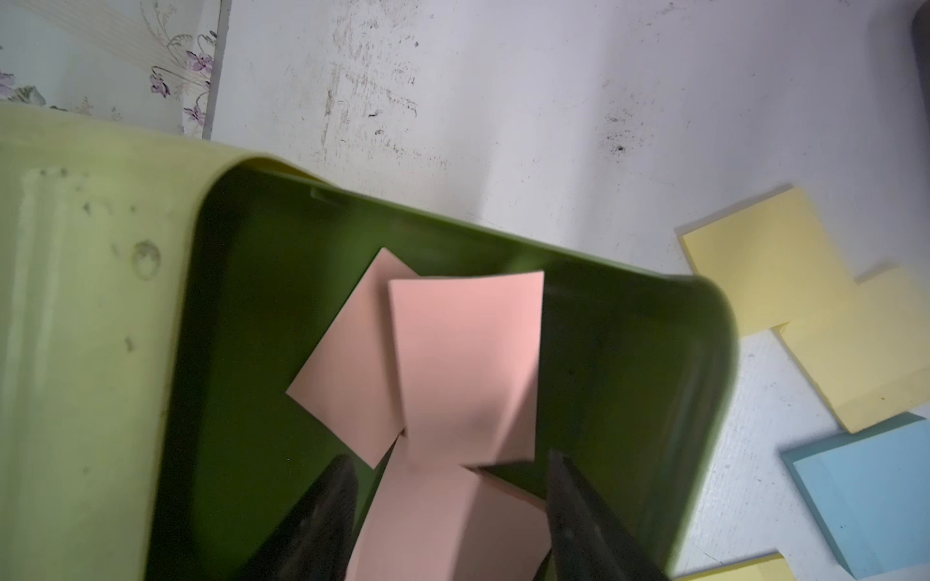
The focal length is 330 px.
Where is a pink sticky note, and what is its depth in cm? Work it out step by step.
Pixel: (450, 400)
Endpoints: (466, 278), (476, 466)
Size in the image = √((476 - 466)² + (466 - 278)²) = 188 px
True size ≈ 7.2 cm
Depth = focal length · true size / size in the image = 330 · 7.2 / 188 = 12.6 cm
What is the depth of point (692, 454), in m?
0.10
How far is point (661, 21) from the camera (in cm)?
24.2
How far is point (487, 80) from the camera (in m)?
0.28
